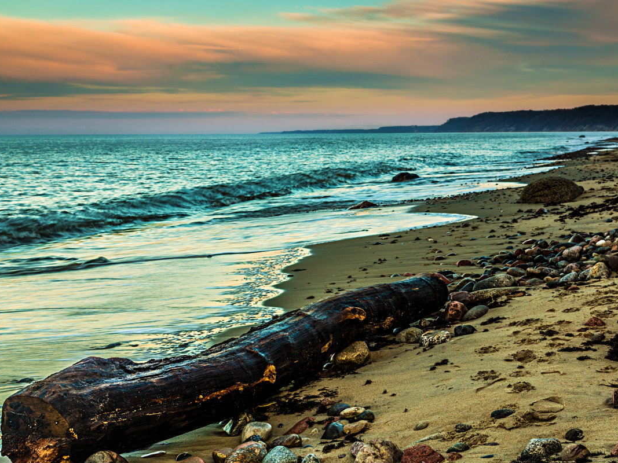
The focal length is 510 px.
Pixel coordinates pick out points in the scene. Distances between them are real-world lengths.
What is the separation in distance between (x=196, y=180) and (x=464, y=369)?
91.4 ft

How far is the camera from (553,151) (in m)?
53.5

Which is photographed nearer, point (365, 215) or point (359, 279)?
point (359, 279)

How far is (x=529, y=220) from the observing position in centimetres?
1129

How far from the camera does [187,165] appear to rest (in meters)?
47.1

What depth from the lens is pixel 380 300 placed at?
4933mm

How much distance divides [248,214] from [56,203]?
27.5ft

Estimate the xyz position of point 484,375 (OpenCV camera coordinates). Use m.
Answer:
(1.18, 0.97, 3.43)

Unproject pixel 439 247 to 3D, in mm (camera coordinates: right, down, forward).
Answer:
(2337, 285, 9147)

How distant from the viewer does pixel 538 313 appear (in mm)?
4431

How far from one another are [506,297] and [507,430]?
275 centimetres

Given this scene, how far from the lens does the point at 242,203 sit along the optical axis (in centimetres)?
2187

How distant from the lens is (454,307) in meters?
5.00

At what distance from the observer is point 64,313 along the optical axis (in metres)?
6.63

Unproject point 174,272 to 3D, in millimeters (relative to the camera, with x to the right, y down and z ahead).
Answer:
(-2301, 709, 8767)

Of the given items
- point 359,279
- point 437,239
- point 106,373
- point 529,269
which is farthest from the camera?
point 437,239

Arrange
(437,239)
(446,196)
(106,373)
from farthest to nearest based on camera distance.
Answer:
1. (446,196)
2. (437,239)
3. (106,373)

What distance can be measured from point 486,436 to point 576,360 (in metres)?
1.12

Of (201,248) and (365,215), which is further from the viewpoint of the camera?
(365,215)

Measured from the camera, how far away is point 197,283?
26.0ft

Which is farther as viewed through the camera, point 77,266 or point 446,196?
point 446,196

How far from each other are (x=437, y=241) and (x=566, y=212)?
412 cm

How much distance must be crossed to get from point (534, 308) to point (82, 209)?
1703 centimetres
